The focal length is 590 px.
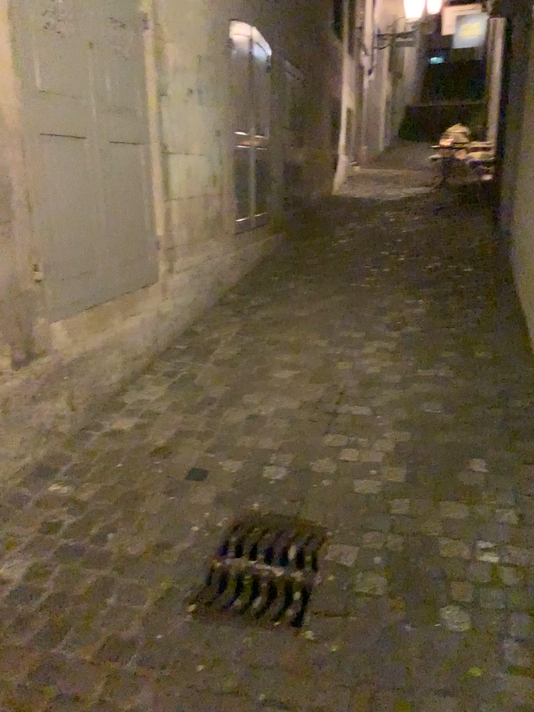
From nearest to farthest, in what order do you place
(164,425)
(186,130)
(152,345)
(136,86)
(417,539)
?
(417,539)
(164,425)
(136,86)
(152,345)
(186,130)

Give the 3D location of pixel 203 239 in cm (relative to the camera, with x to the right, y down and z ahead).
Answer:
(-47, -82, 445)

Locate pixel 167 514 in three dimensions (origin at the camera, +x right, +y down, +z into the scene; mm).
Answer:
(-378, 635, 2252)

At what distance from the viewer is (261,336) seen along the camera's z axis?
13.0 feet

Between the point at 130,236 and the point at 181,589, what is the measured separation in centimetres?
204

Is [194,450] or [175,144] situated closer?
[194,450]

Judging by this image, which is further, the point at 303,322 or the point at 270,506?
the point at 303,322

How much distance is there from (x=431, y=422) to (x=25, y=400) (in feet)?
6.02

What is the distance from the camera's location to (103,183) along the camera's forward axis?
2.95 meters

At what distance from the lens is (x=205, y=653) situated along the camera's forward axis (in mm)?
1669

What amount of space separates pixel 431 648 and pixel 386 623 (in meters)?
0.14

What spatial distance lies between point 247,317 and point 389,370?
1.28 metres

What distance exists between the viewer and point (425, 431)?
276 cm

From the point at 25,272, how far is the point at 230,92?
3240 mm

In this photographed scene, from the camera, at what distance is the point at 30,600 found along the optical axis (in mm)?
1835

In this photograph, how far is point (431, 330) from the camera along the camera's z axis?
13.0 ft

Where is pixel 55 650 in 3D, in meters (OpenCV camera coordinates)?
(-0.59, 0.86, 1.67)

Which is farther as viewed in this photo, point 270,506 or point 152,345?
point 152,345

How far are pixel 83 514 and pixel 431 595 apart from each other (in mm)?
1274

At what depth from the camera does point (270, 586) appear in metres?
1.94

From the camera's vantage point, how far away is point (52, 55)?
245cm

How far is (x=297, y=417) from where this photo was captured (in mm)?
2953

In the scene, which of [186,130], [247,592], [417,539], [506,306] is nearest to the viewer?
[247,592]
